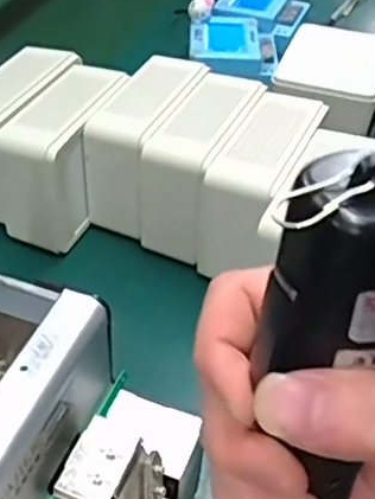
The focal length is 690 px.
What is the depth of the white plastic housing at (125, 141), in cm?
59.9
